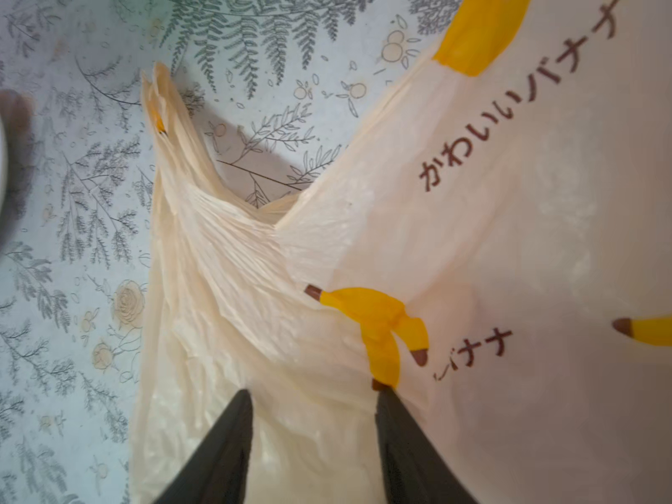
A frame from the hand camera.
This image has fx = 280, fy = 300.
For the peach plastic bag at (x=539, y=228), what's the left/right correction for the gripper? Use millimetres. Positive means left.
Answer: -85
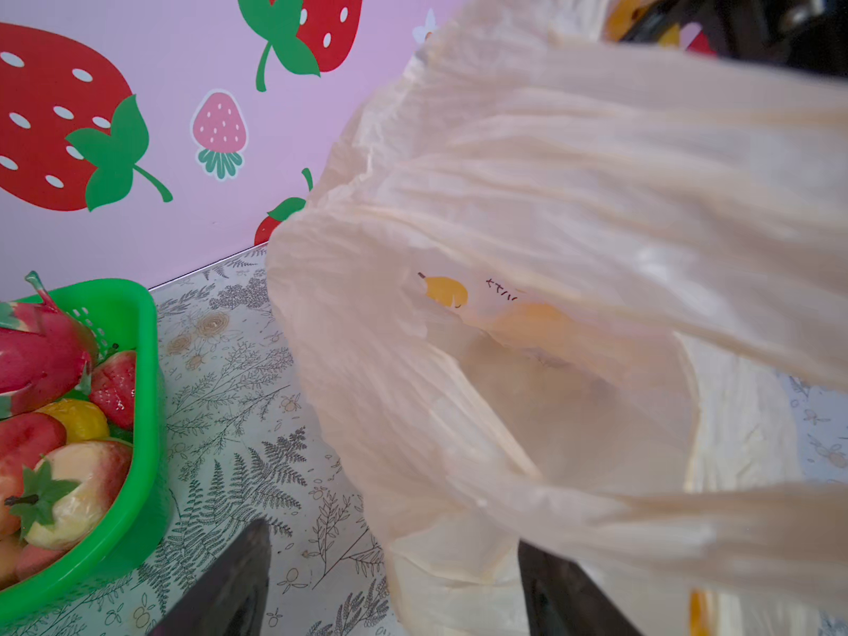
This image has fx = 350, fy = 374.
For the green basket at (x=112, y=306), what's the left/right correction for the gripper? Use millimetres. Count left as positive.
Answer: 272
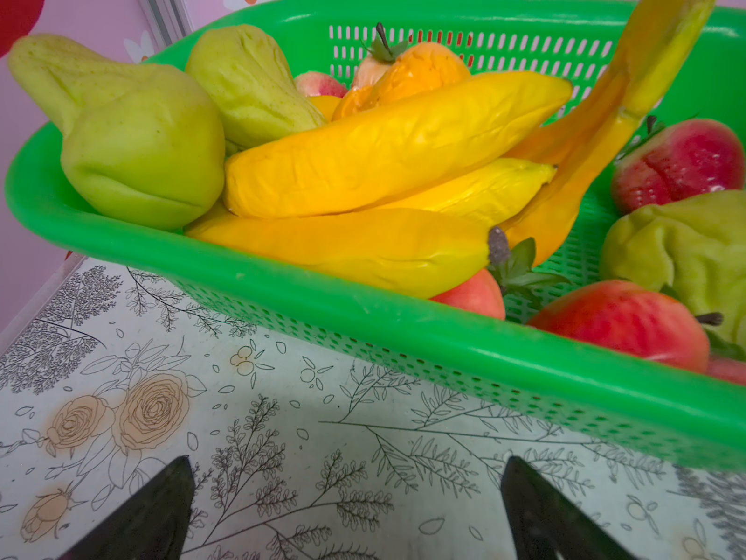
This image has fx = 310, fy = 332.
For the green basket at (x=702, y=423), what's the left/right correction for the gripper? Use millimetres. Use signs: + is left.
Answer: -72
